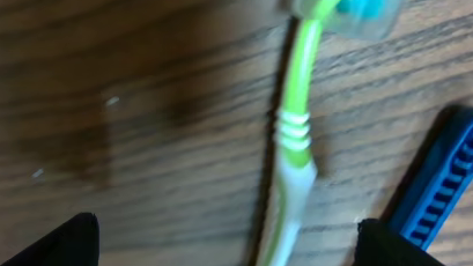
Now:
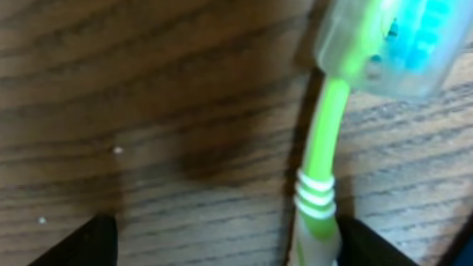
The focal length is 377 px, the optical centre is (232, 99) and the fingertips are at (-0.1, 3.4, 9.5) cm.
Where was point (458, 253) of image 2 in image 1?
[410, 182]
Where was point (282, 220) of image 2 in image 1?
[263, 161]
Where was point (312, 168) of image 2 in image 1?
[291, 103]
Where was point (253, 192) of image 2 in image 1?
[237, 135]
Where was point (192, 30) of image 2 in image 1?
out of view
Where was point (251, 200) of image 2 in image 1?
[235, 143]
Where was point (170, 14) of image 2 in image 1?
out of view
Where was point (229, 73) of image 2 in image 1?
[217, 25]
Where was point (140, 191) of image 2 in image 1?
[131, 140]
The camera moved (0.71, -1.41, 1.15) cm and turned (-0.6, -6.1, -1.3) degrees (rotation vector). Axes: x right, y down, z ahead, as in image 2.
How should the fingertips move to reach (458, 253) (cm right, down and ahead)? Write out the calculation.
In image 1: (410, 182)
Lens distortion: small
Corrected for the turn = (410, 182) rotated by (0.6, 6.1, 1.3) degrees = (459, 187)
Disparity in y = 187 - 253 = -66 px
Pixels from centre = 187 - 99 = 88 px
Depth = (focal length * move down - pixels from centre * move ahead) / disparity = (377 * (-1.41) - 88 * 1.15) / (-66) = (-531.57 - 101.2) / (-66) = -632.77 / (-66) = 9.6 cm
Right of the camera = (x - centre x) * depth / focal length = (458 - 232) * 9.6 / 377 = 5.8 cm
Down from the camera = (y - centre y) * depth / focal length = (253 - 99) * 9.6 / 377 = 3.9 cm
Offset = (right, down, depth) - fingertips = (5.8, 3.9, 9.6) - (-0.1, 3.4, 9.5) = (5.9, 0.5, 0.1) cm
Would the fingertips close on that exact spot? no
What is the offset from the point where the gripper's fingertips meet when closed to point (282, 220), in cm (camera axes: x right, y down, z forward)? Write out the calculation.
In image 1: (263, 161)
Lens distortion: small
Corrected for the turn = (263, 161) rotated by (0.6, 6.1, 1.3) degrees = (302, 159)
Disparity in y = 159 - 220 = -61 px
Pixels from centre = 159 - 99 = 60 px
Depth = (focal length * move down - pixels from centre * move ahead) / disparity = (377 * (-1.41) - 60 * 1.15) / (-61) = (-531.57 - 69) / (-61) = -600.57 / (-61) = 9.8 cm
Right of the camera = (x - centre x) * depth / focal length = (282 - 232) * 9.8 / 377 = 1.3 cm
Down from the camera = (y - centre y) * depth / focal length = (220 - 99) * 9.8 / 377 = 3.1 cm
Offset = (right, down, depth) - fingertips = (1.3, 3.1, 9.8) - (-0.1, 3.4, 9.5) = (1.4, -0.3, 0.3) cm
Would the fingertips close on that exact spot? yes
